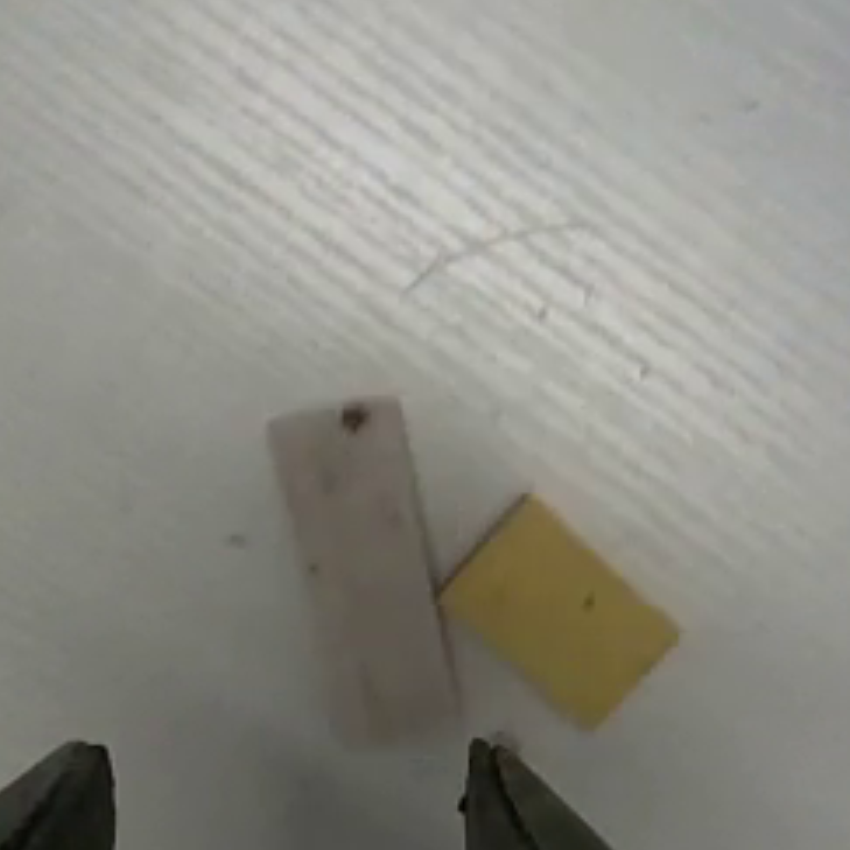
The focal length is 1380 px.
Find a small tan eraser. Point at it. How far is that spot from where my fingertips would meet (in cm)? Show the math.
Where the fingertips would meet: at (285, 779), depth ≈ 14.9 cm
Small tan eraser: at (337, 456), depth ≈ 21.1 cm
Forward = object depth - fingertip depth = 21.1 - 14.9 = 6.2 cm
Right of the fingertips ≈ 0.5 cm
Down from the fingertips ≈ -4.3 cm
Distance = √(forward² + right² + down²) = √(6.2² + 0.5² + (-4.3)²) = 7.6 cm
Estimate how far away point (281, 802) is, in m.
0.23
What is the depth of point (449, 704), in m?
0.22
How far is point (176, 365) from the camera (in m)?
0.22
